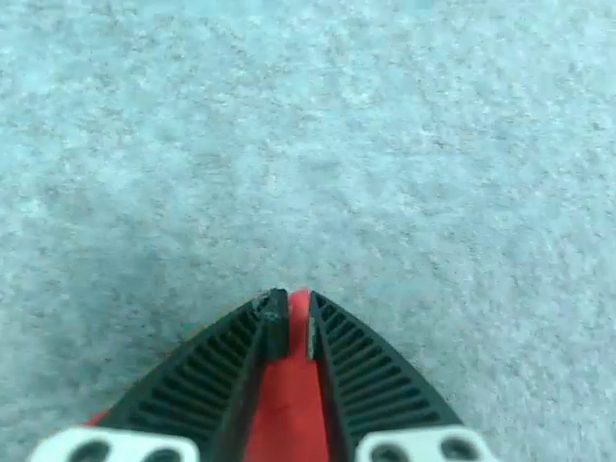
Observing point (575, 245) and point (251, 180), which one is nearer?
point (251, 180)

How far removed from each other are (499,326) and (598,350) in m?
0.05

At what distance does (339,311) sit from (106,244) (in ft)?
0.30

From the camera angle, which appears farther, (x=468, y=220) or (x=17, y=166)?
(x=468, y=220)

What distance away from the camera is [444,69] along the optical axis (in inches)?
8.72

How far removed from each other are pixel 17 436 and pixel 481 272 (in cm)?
18.1

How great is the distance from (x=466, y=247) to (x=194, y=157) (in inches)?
4.84

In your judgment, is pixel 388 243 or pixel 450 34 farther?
pixel 450 34

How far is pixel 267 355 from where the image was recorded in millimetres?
121

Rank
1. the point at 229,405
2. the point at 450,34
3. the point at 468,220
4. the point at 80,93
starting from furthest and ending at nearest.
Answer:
the point at 450,34 > the point at 468,220 > the point at 80,93 > the point at 229,405

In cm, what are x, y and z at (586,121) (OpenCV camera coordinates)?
(14.7, -6.0, 23.9)

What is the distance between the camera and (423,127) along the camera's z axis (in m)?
0.21

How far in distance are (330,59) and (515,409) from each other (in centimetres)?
17.3

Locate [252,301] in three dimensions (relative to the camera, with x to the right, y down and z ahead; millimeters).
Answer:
(-19, 20, 124)

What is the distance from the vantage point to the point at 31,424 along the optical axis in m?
0.13

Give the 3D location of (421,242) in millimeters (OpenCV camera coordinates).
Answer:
(45, 5, 189)

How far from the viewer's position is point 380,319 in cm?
17.4

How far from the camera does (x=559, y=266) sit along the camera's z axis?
20.5 cm

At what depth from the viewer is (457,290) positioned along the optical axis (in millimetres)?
187

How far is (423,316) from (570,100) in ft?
0.51

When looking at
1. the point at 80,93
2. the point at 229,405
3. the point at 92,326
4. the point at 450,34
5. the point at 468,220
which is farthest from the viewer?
the point at 450,34

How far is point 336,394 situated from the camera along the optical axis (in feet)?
0.30

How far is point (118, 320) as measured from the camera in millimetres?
149
